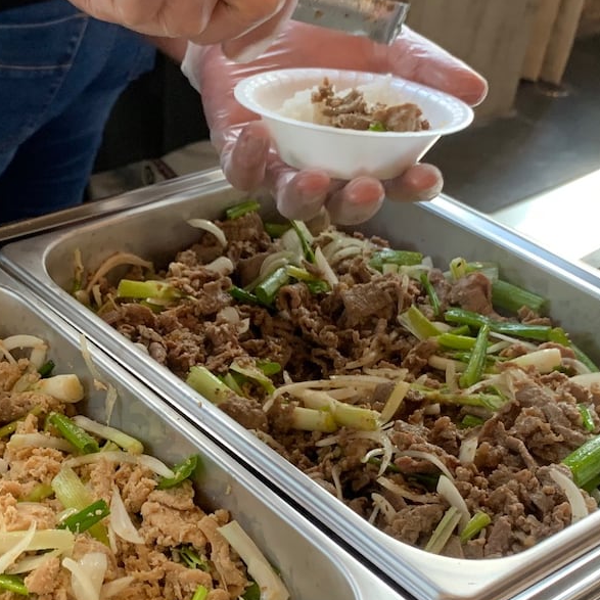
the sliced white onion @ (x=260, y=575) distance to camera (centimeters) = 52.2
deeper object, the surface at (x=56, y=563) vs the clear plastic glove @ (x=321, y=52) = clear plastic glove @ (x=321, y=52)
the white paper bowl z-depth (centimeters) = 62.4
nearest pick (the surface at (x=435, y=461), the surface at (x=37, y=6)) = surface at (x=435, y=461)
